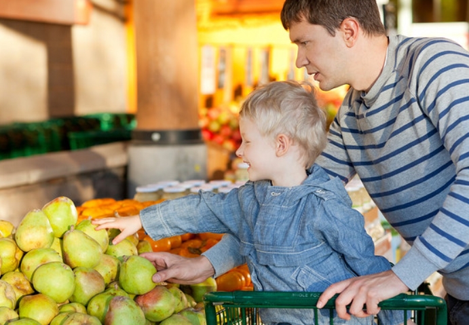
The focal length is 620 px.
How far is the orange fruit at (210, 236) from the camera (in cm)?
292.0
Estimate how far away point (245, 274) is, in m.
2.64
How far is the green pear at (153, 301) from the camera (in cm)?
196.6
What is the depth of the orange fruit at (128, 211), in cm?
292.6
